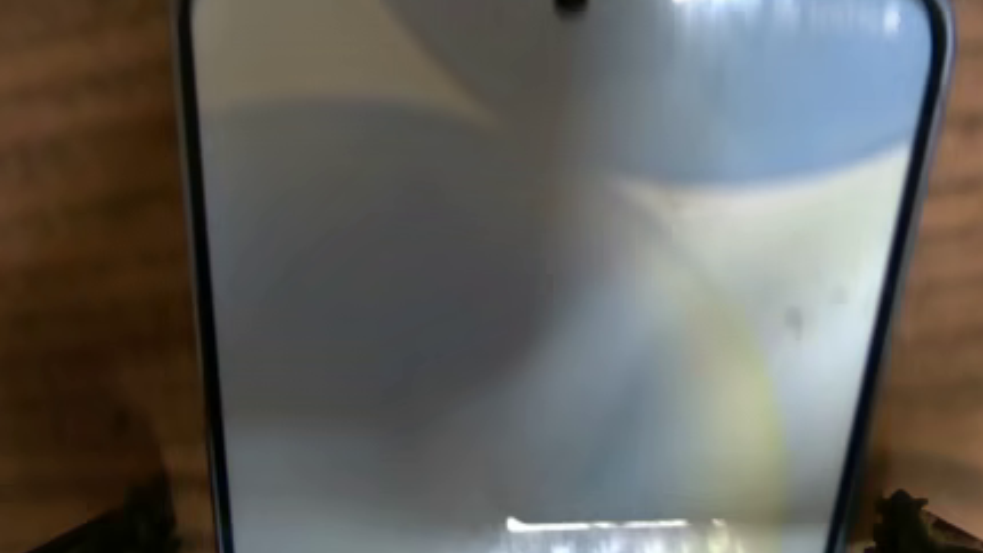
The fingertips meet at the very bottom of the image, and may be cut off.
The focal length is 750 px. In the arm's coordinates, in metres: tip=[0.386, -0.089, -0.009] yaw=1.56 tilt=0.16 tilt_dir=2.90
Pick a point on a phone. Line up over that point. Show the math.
Phone: at (558, 147)
Spot straight below the gripper: (521, 540)
Gap right in the image ≈ 0.003 m
Gap up in the image ≈ 0.050 m
Image right, in the arm's axes = (cos(yaw), sin(yaw)) = (cos(1.56), sin(1.56)) = (0.011, 1.000)
Image up, in the arm's axes = (-sin(yaw), cos(yaw)) = (-1.000, 0.011)
Move = gap right * image right + gap up * image up = 0.003 * (0.011, 1.000) + 0.050 * (-1.000, 0.011) = (-0.050, 0.004) m
Goal = tip + move = (0.386, -0.089) + (-0.050, 0.004) = (0.336, -0.085) m
Length of the move = sqrt((-0.050)^2 + 0.004^2) = 0.050 m
Already lined up (within 0.02 m)? 0.050 >= 0.02, so no
